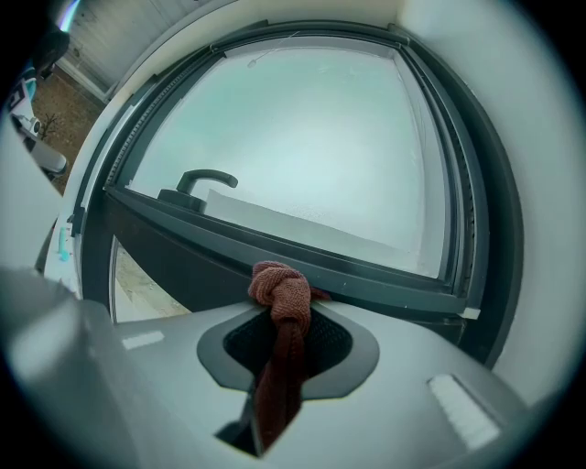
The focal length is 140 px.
The rust-red cloth near 282,295 is how far from the camera? -> Depth: 8.3 centimeters.
Compute the depth of the point at 189,200 in camera coordinates. -> It's 17.4 centimeters away.
closest to cam between the point at 340,124 and the point at 204,305? -> That's the point at 204,305.
What is the distance between the camera and the point at 272,202? -> I'd say 19.8 centimeters.
The point at 312,143: less than 30 centimeters from camera? -> yes
what depth is the point at 360,164 at -> 19.1 centimeters.
distance from the point at 204,305 to the rust-red cloth near 282,295? -> I'd say 9.4 centimeters.
